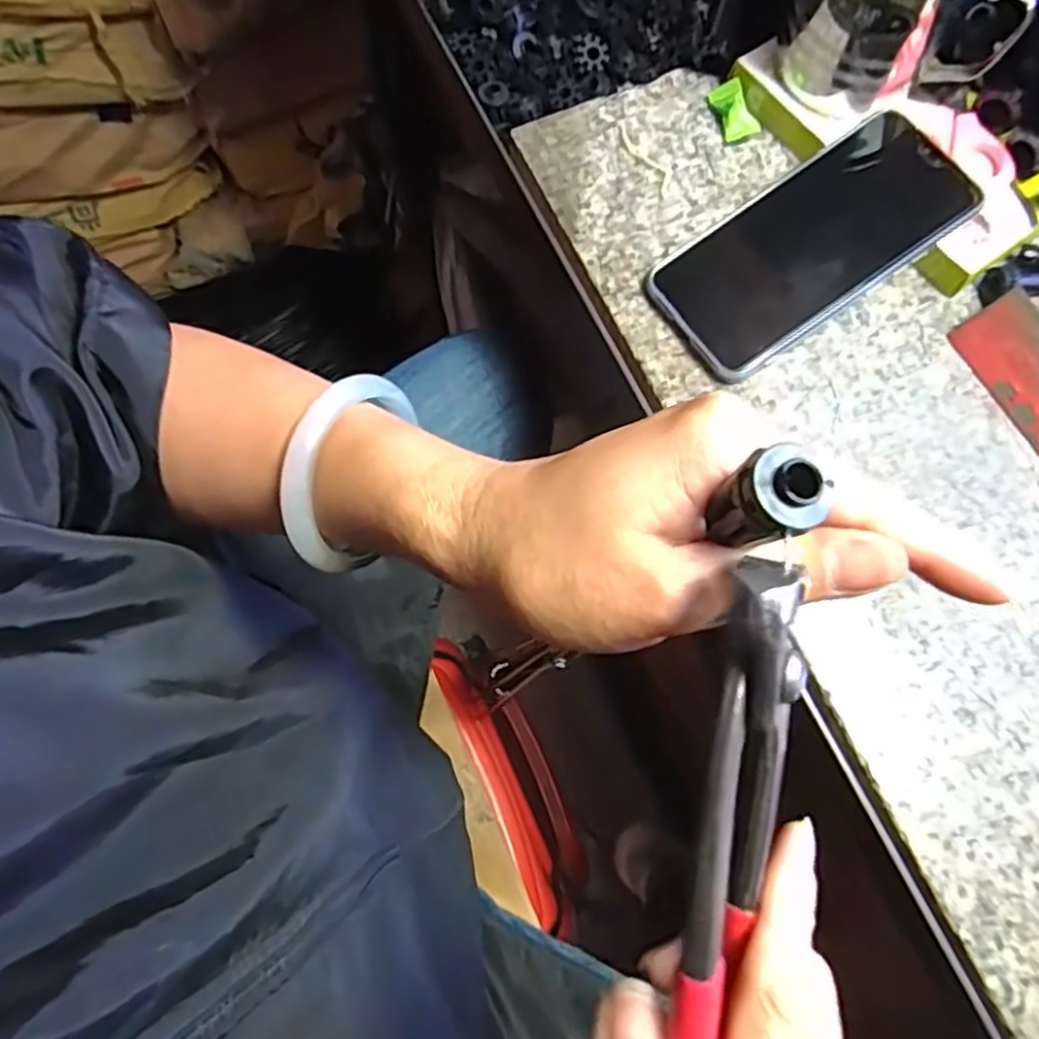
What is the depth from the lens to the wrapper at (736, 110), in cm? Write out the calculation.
Opposite edges: (721, 84), (746, 140)
Physical size across the line of sight: about 3.5 cm
Apparent size = sqrt((746 - 721)^2 + (140 - 84)^2) = 61 px
Focal length: about 740 px
Depth = focal length * physical size / apparent size = 740 * 3.5 / 61 = 42.5 cm
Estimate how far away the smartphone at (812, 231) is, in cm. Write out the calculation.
Opposite edges: (681, 336), (941, 154)
Physical size across the line of sight: about 15.9 cm
Apparent size = sqrt((941 - 681)^2 + (336 - 154)^2) = 317 px
Depth = focal length * physical size / apparent size = 740 * 15.9 / 317 = 37.1 cm
